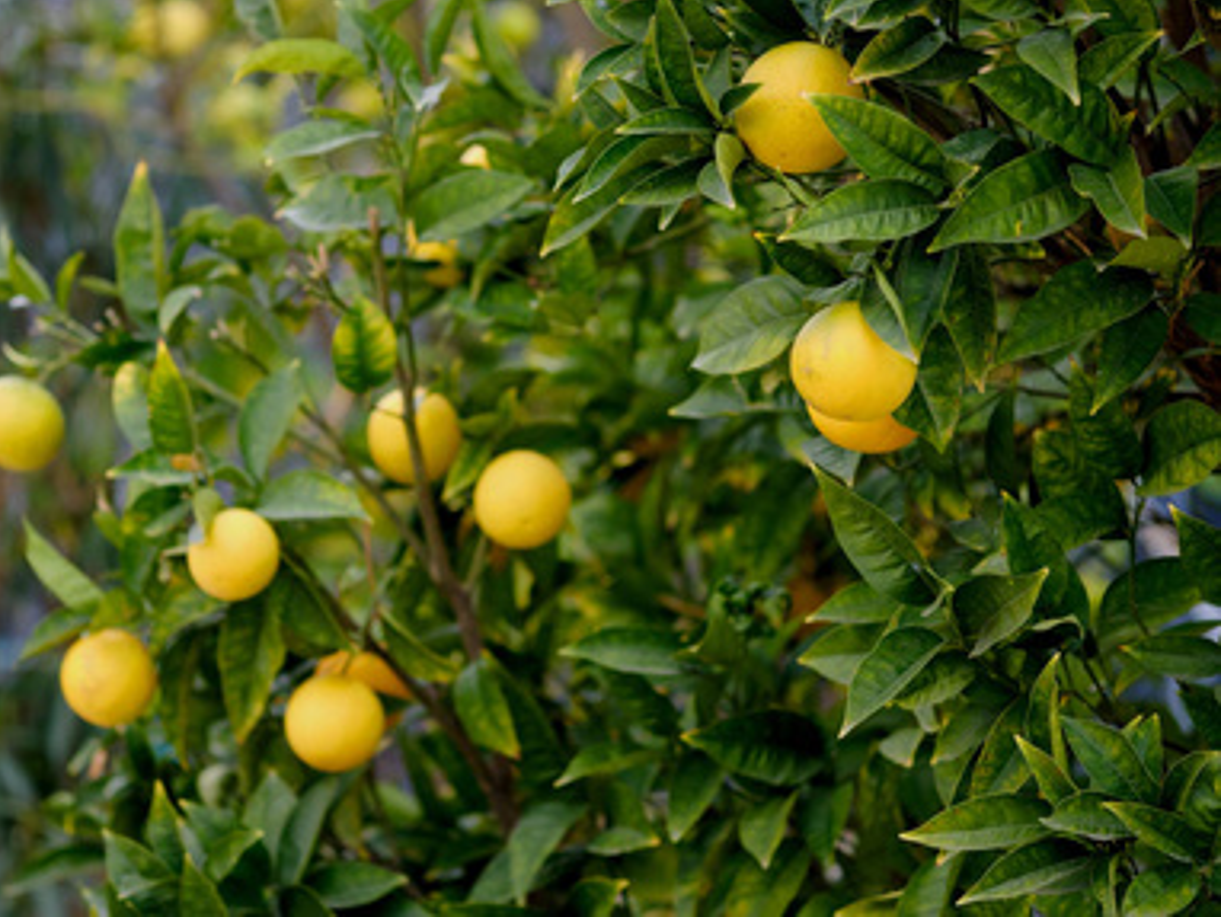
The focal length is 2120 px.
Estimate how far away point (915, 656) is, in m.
1.137
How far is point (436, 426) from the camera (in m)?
1.519
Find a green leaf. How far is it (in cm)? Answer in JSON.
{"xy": [1014, 206], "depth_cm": 107.6}
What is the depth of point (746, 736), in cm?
138.8
